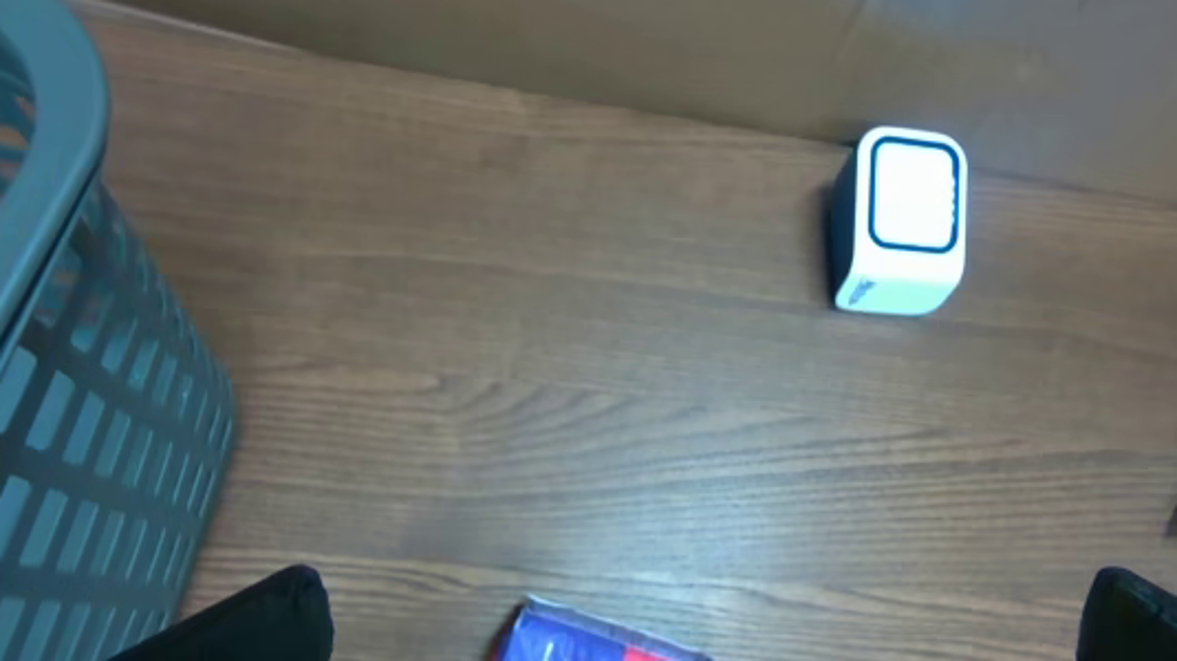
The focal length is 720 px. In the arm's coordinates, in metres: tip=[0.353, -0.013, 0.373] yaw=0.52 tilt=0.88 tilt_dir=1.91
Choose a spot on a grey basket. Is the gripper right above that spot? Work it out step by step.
Grey basket: pixel (109, 397)
Where the gripper would land: (557, 646)
Offset right in the image ≈ -0.193 m
Offset up in the image ≈ 0.087 m
Image right, in the arm's axes = (cos(yaw), sin(yaw)) = (cos(0.52), sin(0.52)) = (0.868, 0.497)
Image up, in the arm's axes = (-sin(yaw), cos(yaw)) = (-0.497, 0.868)
Move = offset right × image right + offset up × image up = -0.193 × (0.868, 0.497) + 0.087 × (-0.497, 0.868) = (-0.211, -0.020) m
Goal = tip + move = (0.353, -0.013) + (-0.211, -0.020) = (0.142, -0.033) m
Length of the move = √((-0.211)² + (-0.020)²) = 0.212 m
Lined up (within 0.02 m)? 0.212 ≥ 0.02, so no
